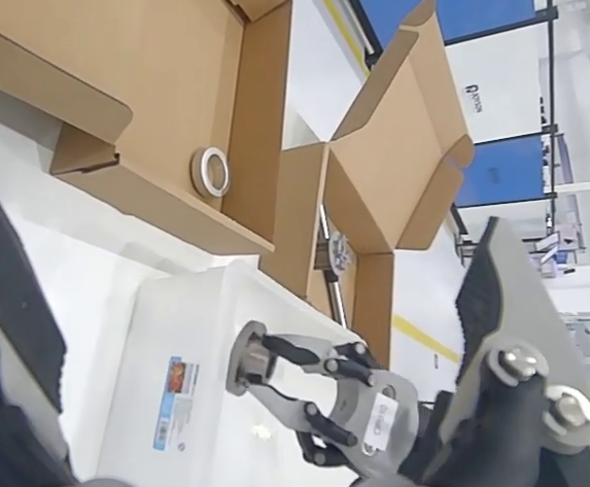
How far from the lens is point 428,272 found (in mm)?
4291

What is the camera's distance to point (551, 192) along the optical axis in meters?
4.447

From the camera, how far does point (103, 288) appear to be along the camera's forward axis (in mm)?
366

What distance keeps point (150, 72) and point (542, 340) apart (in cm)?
40.8

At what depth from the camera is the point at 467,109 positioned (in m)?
3.863

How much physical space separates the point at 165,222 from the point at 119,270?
5.4 cm

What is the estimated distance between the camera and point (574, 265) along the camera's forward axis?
18.275ft

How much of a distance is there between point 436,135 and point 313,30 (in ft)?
6.224

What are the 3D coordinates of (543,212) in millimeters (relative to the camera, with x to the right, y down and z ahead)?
(2311, -296, 4819)

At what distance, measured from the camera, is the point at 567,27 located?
5332 millimetres

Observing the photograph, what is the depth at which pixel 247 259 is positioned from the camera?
56.2 centimetres

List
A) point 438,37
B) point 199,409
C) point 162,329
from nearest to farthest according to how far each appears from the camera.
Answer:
point 199,409, point 162,329, point 438,37

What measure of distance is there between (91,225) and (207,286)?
0.327ft

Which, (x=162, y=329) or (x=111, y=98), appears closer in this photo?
(x=111, y=98)

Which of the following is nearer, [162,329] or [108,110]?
[108,110]

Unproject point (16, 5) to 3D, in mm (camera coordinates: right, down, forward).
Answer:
(-152, -130, 243)

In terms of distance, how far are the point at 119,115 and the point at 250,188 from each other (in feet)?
0.846

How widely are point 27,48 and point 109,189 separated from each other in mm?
146

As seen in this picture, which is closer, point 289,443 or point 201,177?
point 201,177

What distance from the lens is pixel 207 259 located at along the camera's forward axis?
49.5 cm

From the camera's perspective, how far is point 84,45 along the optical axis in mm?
277

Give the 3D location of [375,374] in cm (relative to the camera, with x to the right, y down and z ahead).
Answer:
(5.8, 9.5, 37.5)

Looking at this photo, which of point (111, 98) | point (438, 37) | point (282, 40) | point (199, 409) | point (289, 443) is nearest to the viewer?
point (111, 98)
